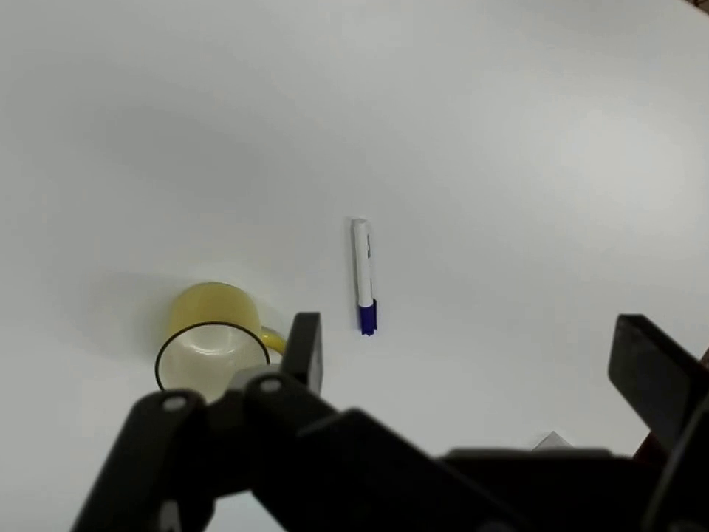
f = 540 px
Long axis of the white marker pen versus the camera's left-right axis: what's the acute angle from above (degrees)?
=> 87
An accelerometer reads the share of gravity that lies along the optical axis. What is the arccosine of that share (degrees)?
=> 30
